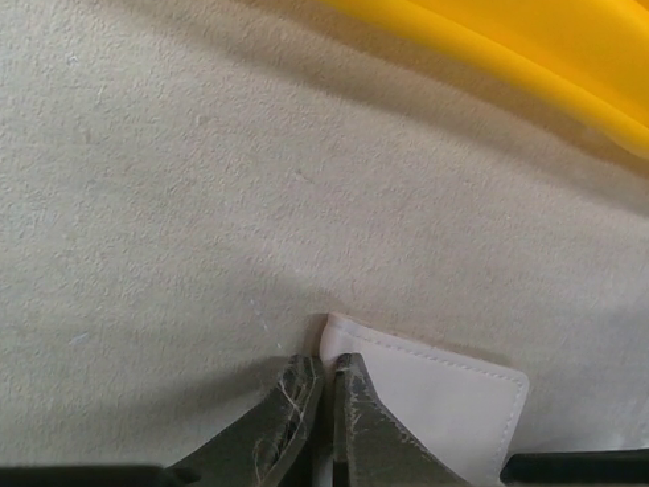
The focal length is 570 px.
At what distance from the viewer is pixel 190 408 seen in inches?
5.68

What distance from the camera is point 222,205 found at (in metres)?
0.137

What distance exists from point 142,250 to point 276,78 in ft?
0.165

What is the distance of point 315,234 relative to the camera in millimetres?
148

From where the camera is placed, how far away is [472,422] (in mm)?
180

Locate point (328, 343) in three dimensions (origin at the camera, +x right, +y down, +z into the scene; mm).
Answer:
(1, 27, 154)

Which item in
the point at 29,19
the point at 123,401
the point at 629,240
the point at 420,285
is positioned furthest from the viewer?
the point at 629,240

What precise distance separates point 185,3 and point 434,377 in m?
0.120

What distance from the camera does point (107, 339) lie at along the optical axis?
133mm

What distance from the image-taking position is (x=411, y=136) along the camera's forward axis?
6.02 inches

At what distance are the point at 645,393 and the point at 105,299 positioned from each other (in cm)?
20.8

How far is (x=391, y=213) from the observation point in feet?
0.510

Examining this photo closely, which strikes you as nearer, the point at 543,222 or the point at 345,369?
the point at 345,369

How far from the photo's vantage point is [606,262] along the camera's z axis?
19.4 cm

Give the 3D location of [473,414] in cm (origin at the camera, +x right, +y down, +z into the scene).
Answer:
(4.9, 5.6, 18.0)

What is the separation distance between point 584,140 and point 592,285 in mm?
51

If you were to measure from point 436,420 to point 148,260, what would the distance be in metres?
0.099

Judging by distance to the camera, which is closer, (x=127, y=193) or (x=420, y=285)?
(x=127, y=193)

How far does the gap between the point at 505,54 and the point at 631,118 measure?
44 mm

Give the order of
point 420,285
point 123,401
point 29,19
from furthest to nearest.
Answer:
point 420,285 → point 123,401 → point 29,19

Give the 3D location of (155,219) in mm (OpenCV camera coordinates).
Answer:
(-38, -5, 131)

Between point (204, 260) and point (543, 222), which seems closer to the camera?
point (204, 260)

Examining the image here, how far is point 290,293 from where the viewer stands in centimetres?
14.8
